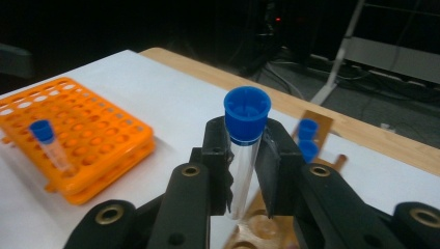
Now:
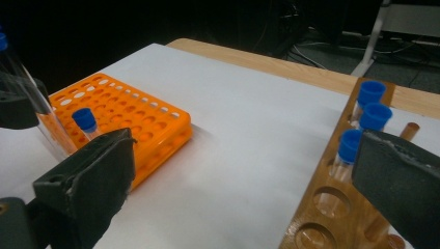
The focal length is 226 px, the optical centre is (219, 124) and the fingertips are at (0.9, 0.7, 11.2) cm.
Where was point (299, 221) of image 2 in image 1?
[232, 240]
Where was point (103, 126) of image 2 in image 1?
[63, 134]
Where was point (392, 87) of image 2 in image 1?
[329, 121]
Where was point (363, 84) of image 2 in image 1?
[301, 122]
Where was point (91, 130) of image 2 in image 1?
[49, 141]
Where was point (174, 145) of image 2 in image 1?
[136, 158]
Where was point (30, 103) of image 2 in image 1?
out of view
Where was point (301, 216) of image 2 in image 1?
[234, 236]
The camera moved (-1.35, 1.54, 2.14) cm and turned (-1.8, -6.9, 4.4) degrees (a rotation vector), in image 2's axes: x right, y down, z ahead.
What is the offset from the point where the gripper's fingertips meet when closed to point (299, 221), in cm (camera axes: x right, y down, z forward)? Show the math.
In image 1: (232, 240)
Lens distortion: small
Without the rotation = (232, 240) rotated by (1.8, 6.9, -4.4) degrees = (268, 231)
Shift in x = 268 - 299 = -31 px
Pixels from centre = 268 - 219 = 49 px
Depth = (focal length * move right - pixels from centre * move ahead) / shift = (226 * (-1.35) - 49 * 2.14) / (-31) = (-305.1 - 104.86) / (-31) = -409.96 / (-31) = 13.2 cm
Right of the camera = (x - centre x) * depth / focal length = (299 - 219) * 13.2 / 226 = 4.7 cm
Down from the camera = (y - centre y) * depth / focal length = (221 - 124) * 13.2 / 226 = 5.7 cm
From the fingertips = (right, down, depth) - fingertips = (4.7, 5.7, 13.2) - (0.9, 0.7, 11.2) = (3.8, 5.0, 2.0) cm
If I closed now, would that point be between the fingertips? no
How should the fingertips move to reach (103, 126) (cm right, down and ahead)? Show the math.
In image 1: (63, 134)
Lens distortion: small
Without the rotation = (63, 134) rotated by (1.8, 6.9, -4.4) degrees = (101, 137)
Shift in y = 137 - 126 = 11 px
Pixels from centre = 137 - 124 = 13 px
Depth = (focal length * move down - pixels from centre * move ahead) / shift = (226 * 1.54 - 13 * 2.14) / 11 = (348.04 - 27.82) / 11 = 320.22 / 11 = 29.1 cm
Right of the camera ≈ -15.1 cm
Down from the camera ≈ 0.3 cm
From the fingertips = (right, down, depth) - fingertips = (-15.1, 0.3, 29.1) - (0.9, 0.7, 11.2) = (-16.0, -0.4, 17.9) cm
If I closed now, would that point be between the fingertips? no
